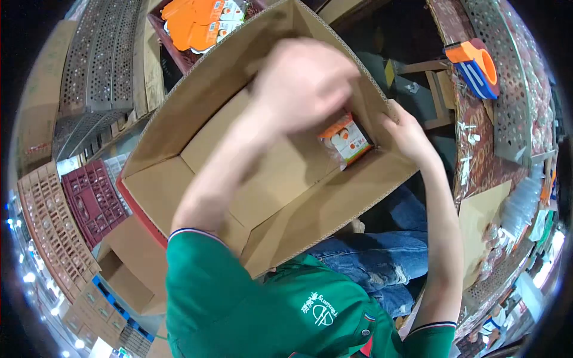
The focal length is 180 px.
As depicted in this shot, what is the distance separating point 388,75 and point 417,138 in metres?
0.57

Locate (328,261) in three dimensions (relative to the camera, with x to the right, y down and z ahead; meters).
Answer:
(0.092, 0.189, 0.411)

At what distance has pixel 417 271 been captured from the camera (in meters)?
0.35

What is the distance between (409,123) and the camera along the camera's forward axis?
24.3 centimetres

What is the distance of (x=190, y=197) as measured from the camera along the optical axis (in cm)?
23.2

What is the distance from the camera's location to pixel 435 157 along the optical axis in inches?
8.96

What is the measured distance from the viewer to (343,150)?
0.46 m

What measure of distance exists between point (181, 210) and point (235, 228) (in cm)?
35.0

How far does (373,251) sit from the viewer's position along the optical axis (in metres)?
0.40

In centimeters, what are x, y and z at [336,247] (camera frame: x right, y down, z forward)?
(11.7, 16.4, 43.7)

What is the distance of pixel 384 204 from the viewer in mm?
518

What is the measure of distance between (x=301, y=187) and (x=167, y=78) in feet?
2.62

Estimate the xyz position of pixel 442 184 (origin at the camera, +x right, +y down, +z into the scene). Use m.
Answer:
(0.239, 0.003, 0.216)

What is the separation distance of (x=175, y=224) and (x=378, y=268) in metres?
0.43

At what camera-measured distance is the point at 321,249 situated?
0.44m

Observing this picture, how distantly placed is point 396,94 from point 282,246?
0.75 meters

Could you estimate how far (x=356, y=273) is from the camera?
0.37 meters
